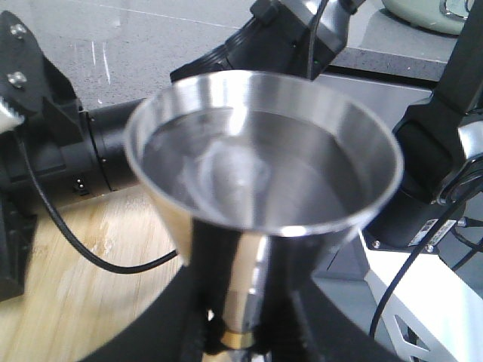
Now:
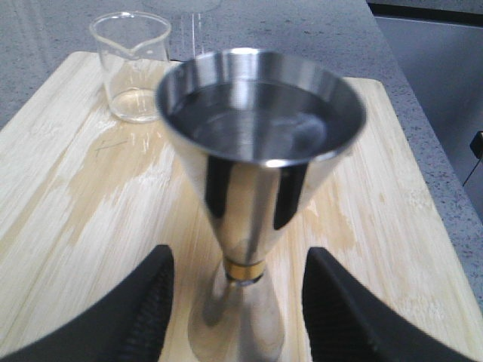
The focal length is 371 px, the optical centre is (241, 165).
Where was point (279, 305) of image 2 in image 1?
out of view
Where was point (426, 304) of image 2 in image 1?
out of view
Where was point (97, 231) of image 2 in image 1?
out of view
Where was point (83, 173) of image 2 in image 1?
out of view
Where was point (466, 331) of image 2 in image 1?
out of view
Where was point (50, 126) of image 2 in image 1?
out of view
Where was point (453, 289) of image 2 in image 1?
out of view
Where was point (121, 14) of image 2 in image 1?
out of view
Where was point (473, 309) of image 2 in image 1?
out of view
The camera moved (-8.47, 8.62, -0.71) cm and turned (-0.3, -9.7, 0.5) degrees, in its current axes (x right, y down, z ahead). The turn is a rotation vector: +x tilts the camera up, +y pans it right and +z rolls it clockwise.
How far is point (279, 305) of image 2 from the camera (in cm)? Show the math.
In image 1: out of view, so can't triangulate
Estimated depth ≈ 17.5 cm
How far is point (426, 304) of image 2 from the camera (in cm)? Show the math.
In image 1: out of view, so can't triangulate
Estimated depth ≈ 18.3 cm
